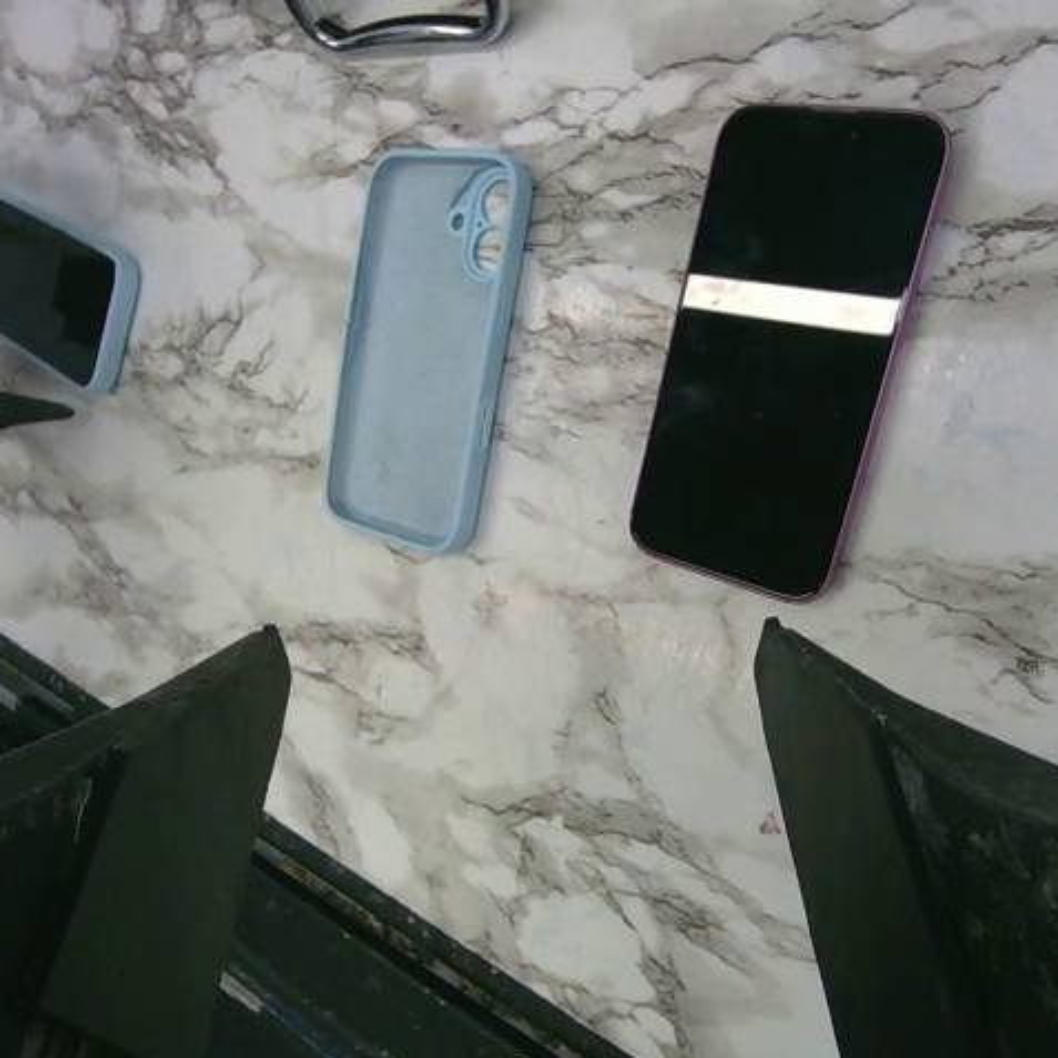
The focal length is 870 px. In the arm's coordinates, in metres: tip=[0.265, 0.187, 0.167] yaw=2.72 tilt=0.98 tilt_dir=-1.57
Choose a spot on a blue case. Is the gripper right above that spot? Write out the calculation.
Blue case: at (429, 309)
Where the gripper would land: (776, 593)
Gap right in the image ≈ -0.137 m
Gap up in the image ≈ 0.107 m
Image right, in the arm's axes = (cos(yaw), sin(yaw)) = (cos(2.72), sin(2.72)) = (-0.912, 0.409)
Image up, in the arm's axes = (-sin(yaw), cos(yaw)) = (-0.409, -0.912)
Move = gap right × image right + gap up × image up = -0.137 × (-0.912, 0.409) + 0.107 × (-0.409, -0.912) = (0.081, -0.154) m
New position = tip + move = (0.265, 0.187) + (0.081, -0.154) = (0.346, 0.033) m
Distance to move = √(0.081² + (-0.154)²) = 0.174 m
Lined up (within 0.02 m)? 0.174 ≥ 0.02, so no
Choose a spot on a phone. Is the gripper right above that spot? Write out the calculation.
Phone: at (823, 194)
Where the gripper would land: (776, 593)
Gap right in the image ≈ 0.017 m
Gap up in the image ≈ 0.118 m
Image right, in the arm's axes = (cos(yaw), sin(yaw)) = (cos(2.72), sin(2.72)) = (-0.912, 0.409)
Image up, in the arm's axes = (-sin(yaw), cos(yaw)) = (-0.409, -0.912)
Move = gap right × image right + gap up × image up = 0.017 × (-0.912, 0.409) + 0.118 × (-0.409, -0.912) = (-0.064, -0.101) m
New position = tip + move = (0.265, 0.187) + (-0.064, -0.101) = (0.201, 0.086) m
Distance to move = √((-0.064)² + (-0.101)²) = 0.120 m
Lined up (within 0.02 m)? 0.120 ≥ 0.02, so no
